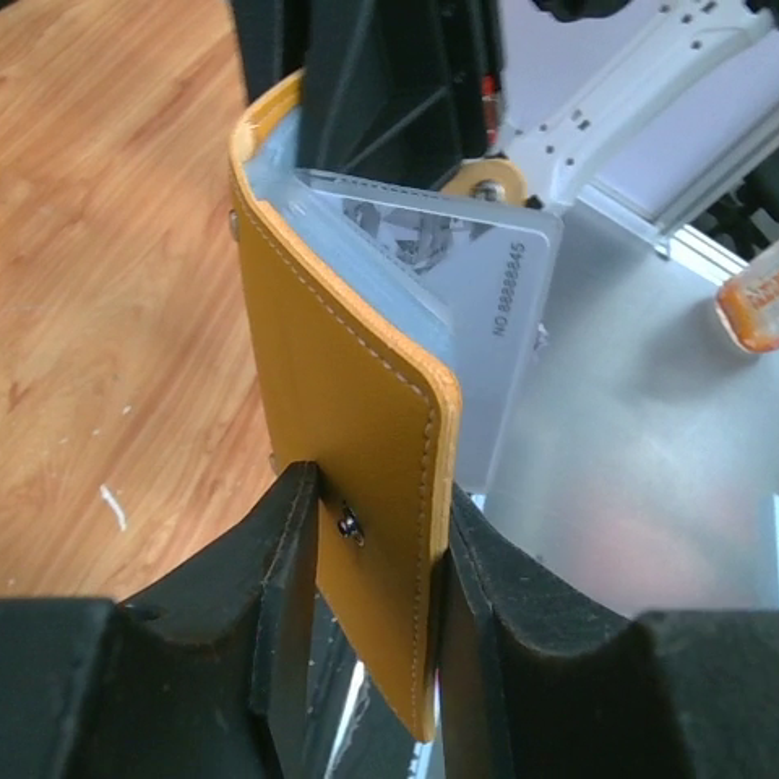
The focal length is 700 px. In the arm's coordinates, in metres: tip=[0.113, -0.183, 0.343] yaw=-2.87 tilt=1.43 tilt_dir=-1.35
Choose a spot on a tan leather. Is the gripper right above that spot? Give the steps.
Tan leather: pixel (359, 393)
Spot straight below the gripper: (159, 694)
Error right in the image ≈ -0.018 m (measured in the arm's xy plane; from this camera angle, the point appears right of the landing spot)
Error up in the image ≈ -0.001 m
Image right, in the arm's axes = (cos(yaw), sin(yaw)) = (cos(-2.87), sin(-2.87)) = (-0.963, -0.268)
Image up, in the arm's axes = (-sin(yaw), cos(yaw)) = (0.268, -0.963)
Move = error right * image right + error up * image up = -0.018 * (-0.963, -0.268) + (-0.001) * (0.268, -0.963) = (0.017, 0.006) m
New position = tip + move = (0.113, -0.183) + (0.017, 0.006) = (0.130, -0.177) m
Length of the move = sqrt(0.017^2 + 0.006^2) = 0.018 m
Lined up (within 0.02 m)? 0.018 < 0.02, so yes
